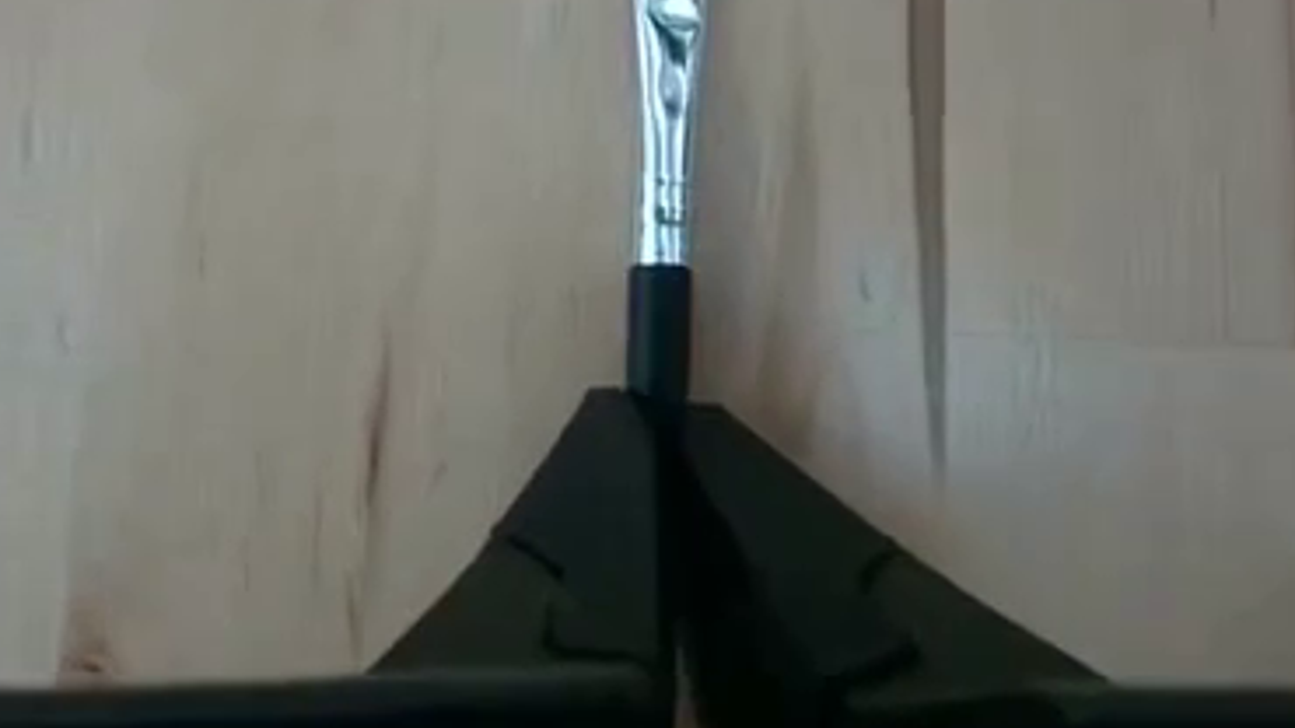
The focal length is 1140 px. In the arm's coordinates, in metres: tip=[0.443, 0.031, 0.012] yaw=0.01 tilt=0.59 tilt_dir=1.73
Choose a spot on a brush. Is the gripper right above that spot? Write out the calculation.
Brush: pixel (663, 138)
Spot straight below the gripper: (675, 450)
Error right in the image ≈ 0.000 m
Error up in the image ≈ 0.030 m
Image right, in the arm's axes = (cos(yaw), sin(yaw)) = (cos(0.01), sin(0.01)) = (1.000, 0.010)
Image up, in the arm's axes = (-sin(yaw), cos(yaw)) = (-0.010, 1.000)
Move = error right · image right + error up · image up = 0.000 · (1.000, 0.010) + 0.030 · (-0.010, 1.000) = (0.000, 0.030) m
New position = tip + move = (0.443, 0.031) + (0.000, 0.030) = (0.443, 0.061) m
Length of the move = √(0.000² + 0.030²) = 0.030 m
Lined up (within 0.02 m)? 0.030 ≥ 0.02, so no
